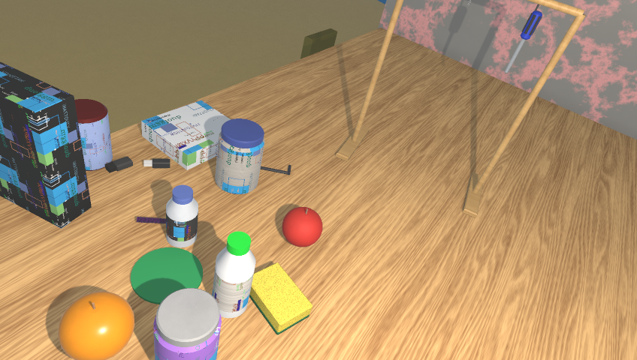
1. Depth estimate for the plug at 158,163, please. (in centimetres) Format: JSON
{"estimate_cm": 80.2}
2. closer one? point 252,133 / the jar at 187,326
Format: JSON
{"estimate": "jar at 187,326"}
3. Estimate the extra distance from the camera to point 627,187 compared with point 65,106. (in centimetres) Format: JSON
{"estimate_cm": 59.3}
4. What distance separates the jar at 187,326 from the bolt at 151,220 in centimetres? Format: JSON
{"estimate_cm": 27.9}
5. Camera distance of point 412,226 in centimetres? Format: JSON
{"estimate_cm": 84.2}
